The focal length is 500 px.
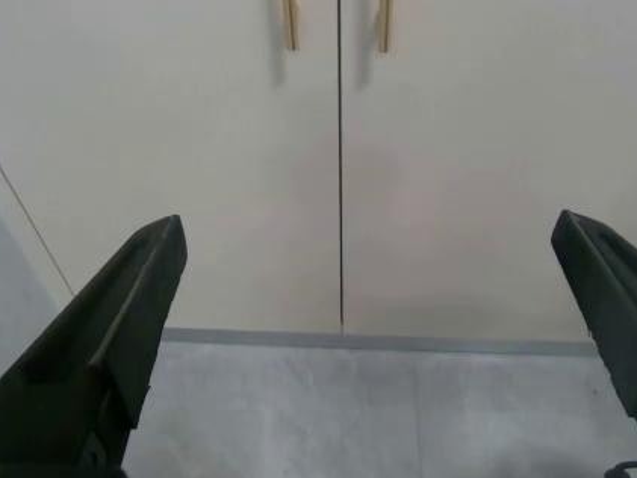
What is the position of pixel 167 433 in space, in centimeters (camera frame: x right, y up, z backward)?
(-23.2, -30.0, -76.1)

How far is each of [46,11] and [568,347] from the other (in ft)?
2.72

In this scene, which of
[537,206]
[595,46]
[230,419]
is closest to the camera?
[595,46]

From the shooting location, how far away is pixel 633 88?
0.44 metres

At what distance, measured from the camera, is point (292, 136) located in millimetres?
503

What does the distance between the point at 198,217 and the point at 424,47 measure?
1.021ft

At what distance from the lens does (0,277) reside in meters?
0.62

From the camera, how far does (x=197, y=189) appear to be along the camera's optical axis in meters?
0.56

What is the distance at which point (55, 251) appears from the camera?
648mm

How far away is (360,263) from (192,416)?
389 millimetres

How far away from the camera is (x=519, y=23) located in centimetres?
41.4

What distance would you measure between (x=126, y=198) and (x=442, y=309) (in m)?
0.42

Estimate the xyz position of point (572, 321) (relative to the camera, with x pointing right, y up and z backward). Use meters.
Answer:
(0.350, -0.113, -0.663)

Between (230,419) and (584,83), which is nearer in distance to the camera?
(584,83)

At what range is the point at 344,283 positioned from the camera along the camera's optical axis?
2.091ft

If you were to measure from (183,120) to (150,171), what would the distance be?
0.264 ft

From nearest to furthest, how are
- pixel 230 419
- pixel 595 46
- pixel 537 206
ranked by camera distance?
1. pixel 595 46
2. pixel 537 206
3. pixel 230 419

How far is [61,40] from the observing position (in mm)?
460

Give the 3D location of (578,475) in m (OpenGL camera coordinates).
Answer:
(0.378, -0.344, -0.692)

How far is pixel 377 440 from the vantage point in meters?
0.74

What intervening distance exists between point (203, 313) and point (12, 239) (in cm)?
25.7

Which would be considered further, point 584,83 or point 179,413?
point 179,413

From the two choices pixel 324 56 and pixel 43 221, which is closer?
pixel 324 56
